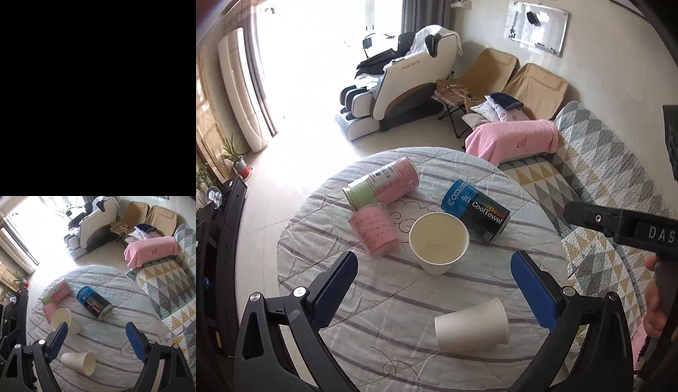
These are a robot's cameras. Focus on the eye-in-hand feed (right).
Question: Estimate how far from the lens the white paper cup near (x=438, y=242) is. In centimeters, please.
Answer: About 23.7 cm from the camera.

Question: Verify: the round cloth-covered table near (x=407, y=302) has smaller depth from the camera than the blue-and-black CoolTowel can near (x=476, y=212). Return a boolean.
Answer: True

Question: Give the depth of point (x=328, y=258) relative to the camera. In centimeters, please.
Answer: Maybe 27.4 cm.

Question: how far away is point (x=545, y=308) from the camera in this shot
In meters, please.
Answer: Approximately 0.066 m.

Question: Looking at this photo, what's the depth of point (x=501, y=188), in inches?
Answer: About 15.5 in.

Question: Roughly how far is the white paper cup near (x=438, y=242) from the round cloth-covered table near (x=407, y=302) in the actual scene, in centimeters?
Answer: It's about 10.9 cm.

